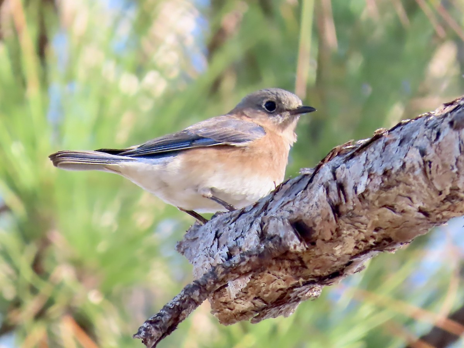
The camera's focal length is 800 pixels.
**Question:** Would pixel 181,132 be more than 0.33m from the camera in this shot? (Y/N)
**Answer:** Y

